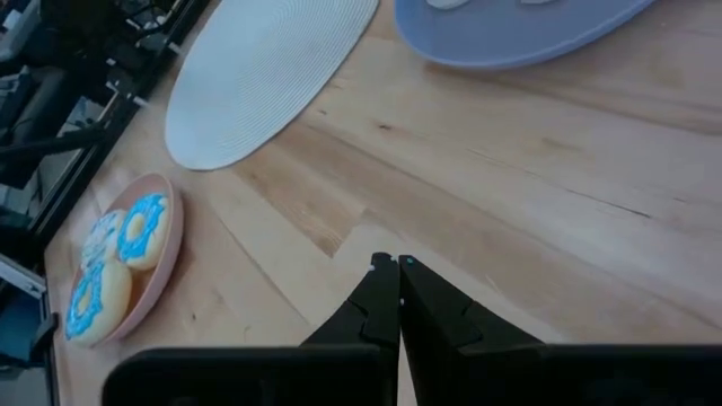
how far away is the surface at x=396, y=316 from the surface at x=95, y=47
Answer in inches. 27.2 inches
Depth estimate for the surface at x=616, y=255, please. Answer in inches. 6.5 inches
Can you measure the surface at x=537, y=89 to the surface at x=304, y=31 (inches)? 10.9 inches
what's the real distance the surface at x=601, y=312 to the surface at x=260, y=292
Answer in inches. 8.9 inches
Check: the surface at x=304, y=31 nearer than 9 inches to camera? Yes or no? no
